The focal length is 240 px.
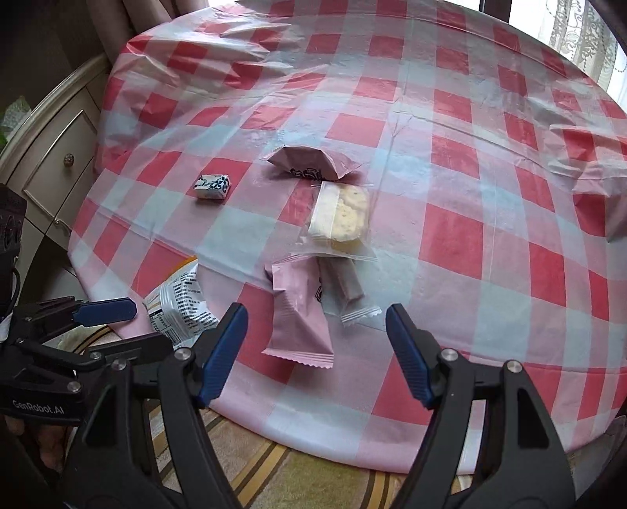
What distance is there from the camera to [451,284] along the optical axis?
0.501 ft

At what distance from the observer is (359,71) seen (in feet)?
0.981

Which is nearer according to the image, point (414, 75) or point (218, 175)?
point (218, 175)

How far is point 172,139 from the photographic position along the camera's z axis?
0.274 m

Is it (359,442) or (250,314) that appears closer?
(359,442)

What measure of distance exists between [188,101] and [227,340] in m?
0.393

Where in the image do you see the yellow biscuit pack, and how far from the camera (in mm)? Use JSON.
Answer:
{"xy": [341, 215], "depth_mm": 158}

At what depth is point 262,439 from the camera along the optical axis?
0.107 meters

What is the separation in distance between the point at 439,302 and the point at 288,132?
0.224 metres

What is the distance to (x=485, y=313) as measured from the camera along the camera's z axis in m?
0.139

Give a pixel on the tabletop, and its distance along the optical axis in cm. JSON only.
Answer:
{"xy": [451, 235], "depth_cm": 17.1}

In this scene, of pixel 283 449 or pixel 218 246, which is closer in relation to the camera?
pixel 283 449

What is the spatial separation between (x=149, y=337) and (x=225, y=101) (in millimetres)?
351

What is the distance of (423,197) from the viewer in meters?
0.190

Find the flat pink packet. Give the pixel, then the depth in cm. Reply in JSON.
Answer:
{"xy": [300, 313], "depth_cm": 12.6}

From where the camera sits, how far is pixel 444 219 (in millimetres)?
178

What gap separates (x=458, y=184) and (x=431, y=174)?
1.14 inches

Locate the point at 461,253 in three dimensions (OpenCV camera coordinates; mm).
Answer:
(111, 7, 163)

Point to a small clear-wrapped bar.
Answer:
(345, 290)

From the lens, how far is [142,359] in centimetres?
8.8

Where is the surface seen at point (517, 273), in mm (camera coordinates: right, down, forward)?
(167, 25, 149)
